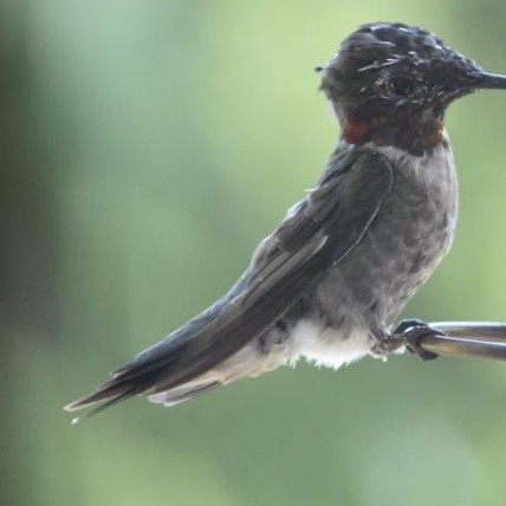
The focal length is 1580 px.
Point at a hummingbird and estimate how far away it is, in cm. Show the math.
Position in the image: (339, 231)
Opposite edges: (98, 410), (472, 60)
Apparent size = √((472 - 98)² + (410 - 60)²) = 512 px
Real size ≈ 6.8 cm
Depth = focal length × real size / apparent size = 1580 × 6.8 / 512 = 21.0 cm
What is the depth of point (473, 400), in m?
0.275
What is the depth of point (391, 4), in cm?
27.9
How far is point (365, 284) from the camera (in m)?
0.210
